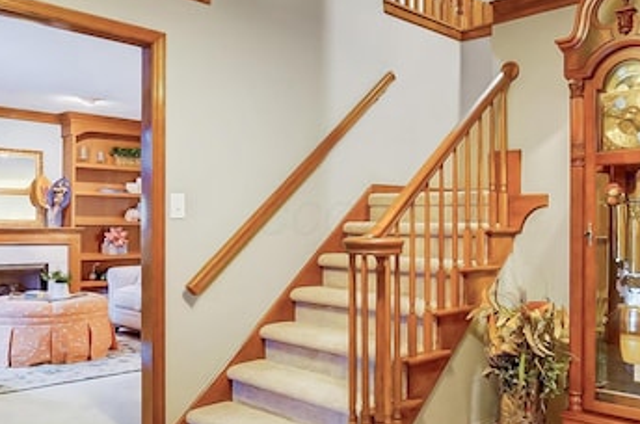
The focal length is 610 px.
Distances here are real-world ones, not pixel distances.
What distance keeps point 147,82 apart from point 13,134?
5.14m

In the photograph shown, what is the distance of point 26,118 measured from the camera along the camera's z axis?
7614 mm

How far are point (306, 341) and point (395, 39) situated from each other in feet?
8.19

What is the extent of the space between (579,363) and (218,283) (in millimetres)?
1881

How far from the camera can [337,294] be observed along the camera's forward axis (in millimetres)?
3492

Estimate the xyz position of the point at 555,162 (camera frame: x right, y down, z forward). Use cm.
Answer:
(125, -26, 316)

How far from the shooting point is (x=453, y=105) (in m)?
5.09

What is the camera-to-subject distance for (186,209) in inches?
128

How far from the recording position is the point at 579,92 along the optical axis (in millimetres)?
2763

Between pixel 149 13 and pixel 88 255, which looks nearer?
pixel 149 13

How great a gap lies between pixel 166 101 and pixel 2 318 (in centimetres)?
307

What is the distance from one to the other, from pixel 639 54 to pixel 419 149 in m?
2.30

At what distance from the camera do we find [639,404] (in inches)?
102

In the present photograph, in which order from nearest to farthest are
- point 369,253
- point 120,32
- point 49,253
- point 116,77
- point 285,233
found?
1. point 369,253
2. point 120,32
3. point 285,233
4. point 116,77
5. point 49,253

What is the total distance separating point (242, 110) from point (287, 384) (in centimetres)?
150

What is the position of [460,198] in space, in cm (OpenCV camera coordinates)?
(90, -9, 384)

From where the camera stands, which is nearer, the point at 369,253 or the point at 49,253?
the point at 369,253

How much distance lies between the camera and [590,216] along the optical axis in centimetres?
275

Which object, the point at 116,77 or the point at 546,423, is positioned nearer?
the point at 546,423

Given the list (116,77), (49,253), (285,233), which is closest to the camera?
(285,233)

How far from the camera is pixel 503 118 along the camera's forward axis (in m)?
3.34

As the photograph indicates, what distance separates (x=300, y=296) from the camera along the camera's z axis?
3.62 metres

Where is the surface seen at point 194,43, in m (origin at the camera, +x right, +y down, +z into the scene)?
(-0.65, -0.88, 3.29)
